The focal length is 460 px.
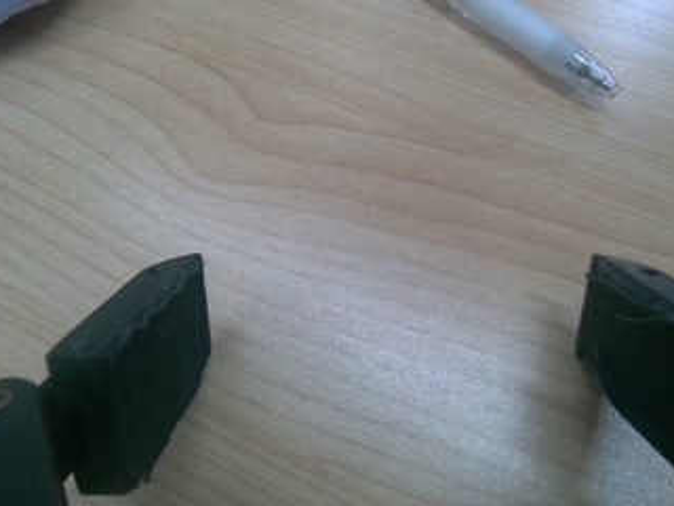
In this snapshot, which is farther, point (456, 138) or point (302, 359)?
point (456, 138)

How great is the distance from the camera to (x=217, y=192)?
0.404 feet

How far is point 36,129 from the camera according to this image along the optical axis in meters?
0.14

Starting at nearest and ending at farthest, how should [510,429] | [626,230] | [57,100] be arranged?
1. [510,429]
2. [626,230]
3. [57,100]

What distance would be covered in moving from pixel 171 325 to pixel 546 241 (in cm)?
8.9

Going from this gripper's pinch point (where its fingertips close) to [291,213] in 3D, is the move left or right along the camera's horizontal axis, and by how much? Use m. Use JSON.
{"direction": "left", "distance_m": 0.024}

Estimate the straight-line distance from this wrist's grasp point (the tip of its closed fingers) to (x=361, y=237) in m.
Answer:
0.01

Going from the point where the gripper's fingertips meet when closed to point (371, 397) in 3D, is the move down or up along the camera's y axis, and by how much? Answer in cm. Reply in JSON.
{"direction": "down", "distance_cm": 2.4}

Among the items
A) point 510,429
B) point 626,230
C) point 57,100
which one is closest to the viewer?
point 510,429

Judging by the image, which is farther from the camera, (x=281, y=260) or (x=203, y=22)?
(x=203, y=22)

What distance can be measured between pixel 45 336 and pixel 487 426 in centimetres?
10.0

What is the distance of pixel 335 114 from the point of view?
135 mm

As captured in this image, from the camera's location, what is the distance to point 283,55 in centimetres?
14.8

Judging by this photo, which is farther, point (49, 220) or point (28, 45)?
point (28, 45)

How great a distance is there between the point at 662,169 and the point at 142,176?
143mm

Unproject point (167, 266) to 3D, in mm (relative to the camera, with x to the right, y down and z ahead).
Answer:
(-30, 2, 84)

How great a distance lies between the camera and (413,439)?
0.305ft

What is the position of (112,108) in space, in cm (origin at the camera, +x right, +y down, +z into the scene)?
(-6.7, -4.3, 13.9)

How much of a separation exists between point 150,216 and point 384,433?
0.08 metres

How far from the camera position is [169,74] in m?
0.14

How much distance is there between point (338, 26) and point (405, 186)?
6.9 cm

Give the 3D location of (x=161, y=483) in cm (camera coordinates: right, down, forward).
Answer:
(-3.5, 4.5, 9.1)

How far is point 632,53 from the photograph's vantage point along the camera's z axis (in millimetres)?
143

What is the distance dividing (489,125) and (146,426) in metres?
0.12

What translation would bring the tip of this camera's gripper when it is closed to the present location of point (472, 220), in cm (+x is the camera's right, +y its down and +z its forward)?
(2.2, -1.5, 0.5)

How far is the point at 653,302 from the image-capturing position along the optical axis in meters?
0.07

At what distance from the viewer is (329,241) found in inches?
4.53
